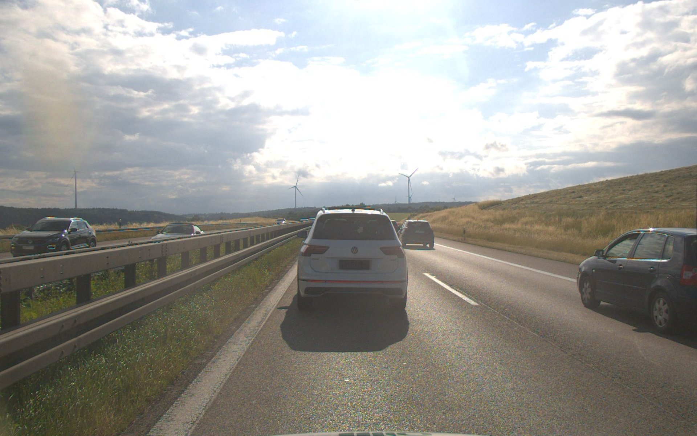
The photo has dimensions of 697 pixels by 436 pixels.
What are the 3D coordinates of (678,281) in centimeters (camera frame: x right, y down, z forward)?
(438, 86, 791)

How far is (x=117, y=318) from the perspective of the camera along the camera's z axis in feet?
18.7

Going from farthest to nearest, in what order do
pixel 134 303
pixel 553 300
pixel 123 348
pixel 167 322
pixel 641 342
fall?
pixel 553 300 > pixel 641 342 > pixel 167 322 > pixel 134 303 > pixel 123 348

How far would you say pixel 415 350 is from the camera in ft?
22.7

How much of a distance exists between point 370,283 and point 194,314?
8.70ft

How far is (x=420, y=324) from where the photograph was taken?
8535mm

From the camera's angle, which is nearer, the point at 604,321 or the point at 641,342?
the point at 641,342

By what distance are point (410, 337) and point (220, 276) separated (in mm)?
4211

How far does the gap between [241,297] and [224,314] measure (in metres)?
1.46

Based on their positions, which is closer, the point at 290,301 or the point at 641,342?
the point at 641,342

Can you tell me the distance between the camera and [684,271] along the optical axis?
7.84 metres

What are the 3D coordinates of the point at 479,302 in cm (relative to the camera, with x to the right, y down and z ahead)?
(231, 154, 1082)

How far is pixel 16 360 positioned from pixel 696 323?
25.1 feet

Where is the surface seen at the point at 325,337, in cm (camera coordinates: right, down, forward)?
(-37, 153, 768)

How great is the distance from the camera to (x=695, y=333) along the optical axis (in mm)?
7662

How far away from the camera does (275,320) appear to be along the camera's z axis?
8.82m

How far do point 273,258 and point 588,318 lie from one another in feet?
31.4

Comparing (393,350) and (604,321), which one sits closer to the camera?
(393,350)

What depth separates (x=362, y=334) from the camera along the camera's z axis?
7805mm

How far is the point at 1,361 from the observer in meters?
3.56

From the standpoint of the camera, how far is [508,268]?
18.8m

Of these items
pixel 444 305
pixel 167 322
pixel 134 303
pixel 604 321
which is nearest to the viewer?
pixel 134 303

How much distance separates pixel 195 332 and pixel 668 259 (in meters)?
6.57
